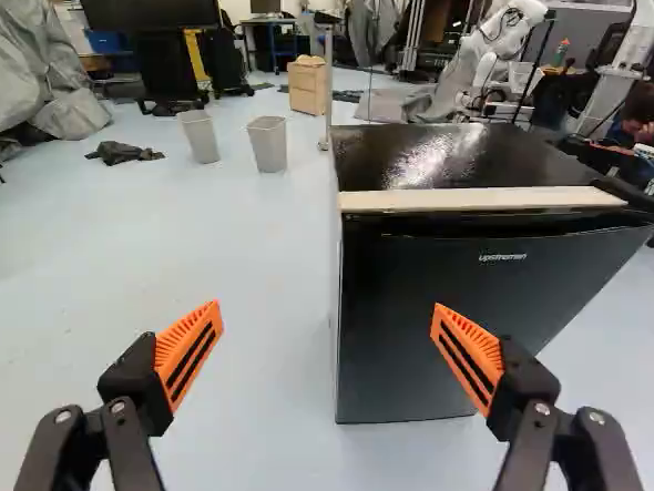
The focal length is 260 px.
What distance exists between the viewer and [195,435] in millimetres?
841

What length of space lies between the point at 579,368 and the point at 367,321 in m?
1.08

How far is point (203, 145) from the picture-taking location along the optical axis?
7.810ft

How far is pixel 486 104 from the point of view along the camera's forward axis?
2.05 m

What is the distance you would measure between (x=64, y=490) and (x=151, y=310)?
1.38 meters

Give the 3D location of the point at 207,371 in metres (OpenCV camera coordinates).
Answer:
(-0.455, 0.484, 1.003)

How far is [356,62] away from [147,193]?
690.7cm

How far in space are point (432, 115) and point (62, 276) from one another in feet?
11.63

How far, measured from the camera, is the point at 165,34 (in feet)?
10.83

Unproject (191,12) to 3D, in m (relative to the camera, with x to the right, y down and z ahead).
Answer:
(-1.499, -2.570, 2.920)

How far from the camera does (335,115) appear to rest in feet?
12.21

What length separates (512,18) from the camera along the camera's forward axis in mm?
1823

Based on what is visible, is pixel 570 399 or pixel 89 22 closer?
pixel 570 399

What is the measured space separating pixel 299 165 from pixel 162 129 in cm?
216.8

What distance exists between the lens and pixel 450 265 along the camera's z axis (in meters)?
0.40

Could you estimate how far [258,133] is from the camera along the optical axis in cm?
207.7

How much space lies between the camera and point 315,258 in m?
1.48

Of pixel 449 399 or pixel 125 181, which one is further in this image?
pixel 125 181

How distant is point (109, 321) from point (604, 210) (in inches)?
64.83

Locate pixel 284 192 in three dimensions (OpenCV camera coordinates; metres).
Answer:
(-0.330, -0.409, 2.065)

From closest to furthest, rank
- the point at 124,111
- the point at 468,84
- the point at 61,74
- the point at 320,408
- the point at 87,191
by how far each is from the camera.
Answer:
the point at 320,408 < the point at 87,191 < the point at 468,84 < the point at 61,74 < the point at 124,111

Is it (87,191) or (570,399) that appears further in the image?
(87,191)

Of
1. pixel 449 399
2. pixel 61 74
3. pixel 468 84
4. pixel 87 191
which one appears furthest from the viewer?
pixel 61 74
